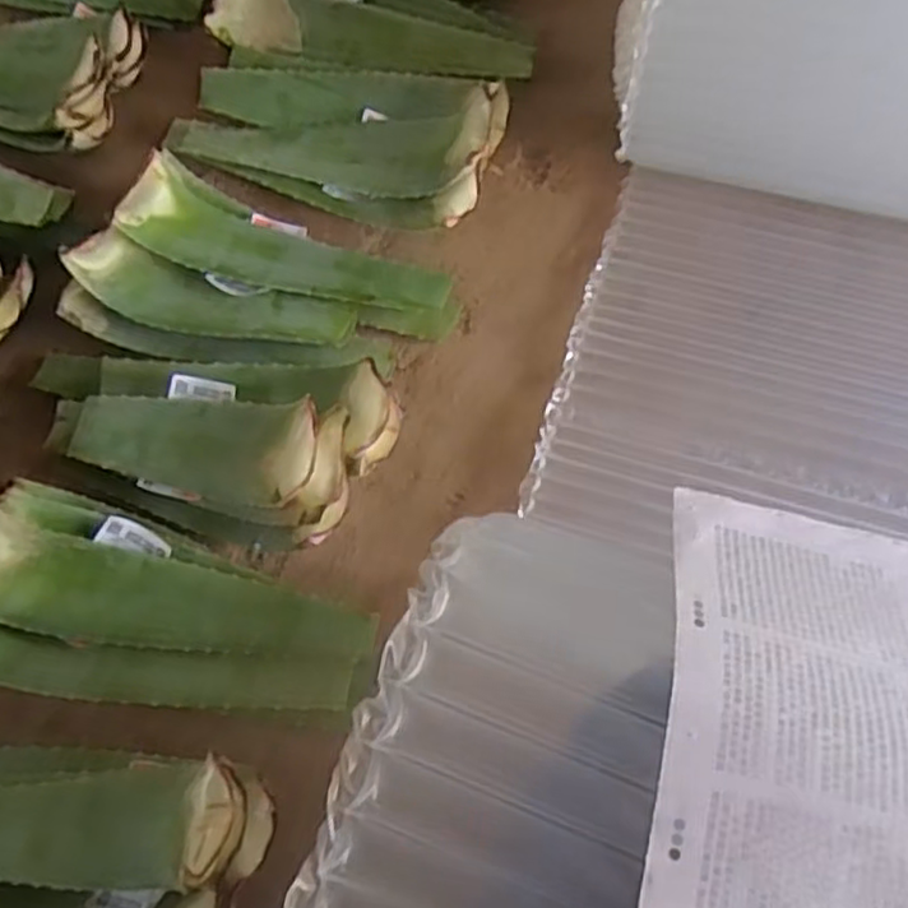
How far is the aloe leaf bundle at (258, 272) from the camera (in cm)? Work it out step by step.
Endpoints: (122, 198), (436, 338)
True size ≈ 39.7 cm
Size in the image = √((436 − 122)² + (338 − 198)²) = 344 px
Focal length ≈ 840 px
Distance from the camera = focal length × true size / size in the image = 840 × 39.7 / 344 = 96.9 cm
